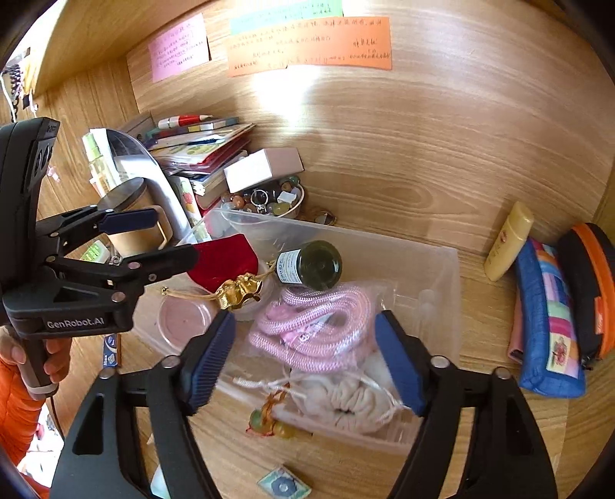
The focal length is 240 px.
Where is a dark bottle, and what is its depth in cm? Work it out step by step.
Location: (314, 265)
Endpoints: (304, 285), (315, 240)
Size in the image = sqrt((315 - 304)**2 + (285 - 240)**2) = 46 px
True size ~ 3.7 cm
Distance from the camera = focal length * true size / size in the image = 240 * 3.7 / 46 = 19.3 cm
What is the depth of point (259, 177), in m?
0.257
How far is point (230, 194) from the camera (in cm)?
29.9
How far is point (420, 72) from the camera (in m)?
0.165
